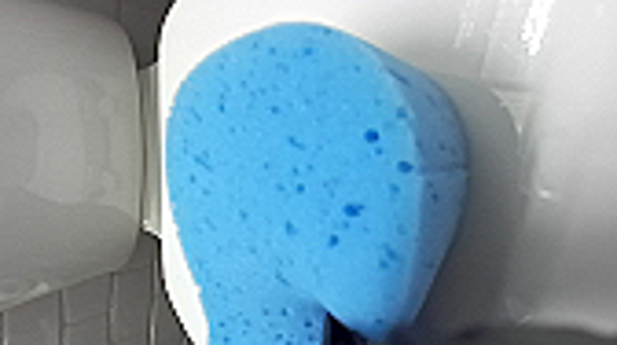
What's the camera's distance to pixel [42, 313]? I need it in cm. Leave out the unit.
Answer: 55.2
Please report the distance between the lens and pixel [115, 97]. I need it in cm. Leave out the unit.
Answer: 38.3
For this photo, is pixel [38, 196] or pixel [152, 222] closer to the camera?
Answer: pixel [38, 196]
What's the range from the camera to pixel [20, 328]? I need it in cm. Leave out the unit.
Answer: 53.4
What's the depth of pixel [71, 45] in this frame? I need it in cm. Leave out the unit.
Answer: 35.6
What's the distance from my viewpoint to pixel [42, 258]? I need it in cm. Leave out the unit.
Answer: 36.6
